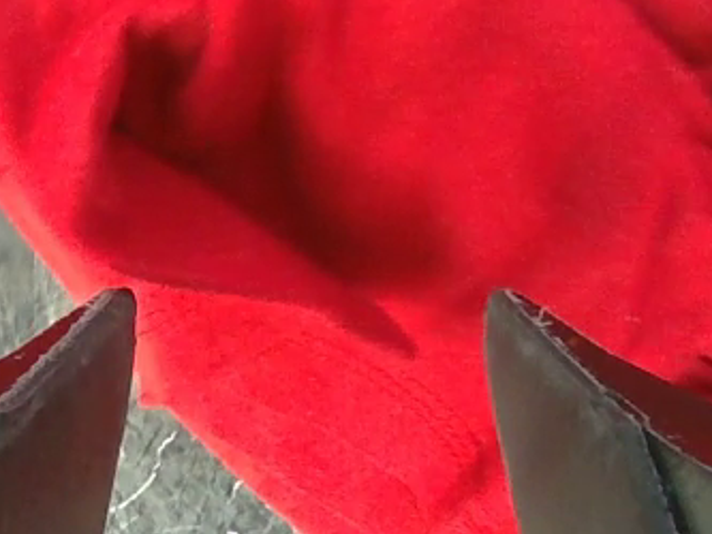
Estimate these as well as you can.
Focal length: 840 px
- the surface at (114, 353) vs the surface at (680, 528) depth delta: 61 mm
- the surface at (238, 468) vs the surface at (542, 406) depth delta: 89 mm
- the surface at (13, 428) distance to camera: 90 mm
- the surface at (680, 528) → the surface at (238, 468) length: 144 mm
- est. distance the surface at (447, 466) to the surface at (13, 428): 121 mm
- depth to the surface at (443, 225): 168 mm
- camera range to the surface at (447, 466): 194 mm
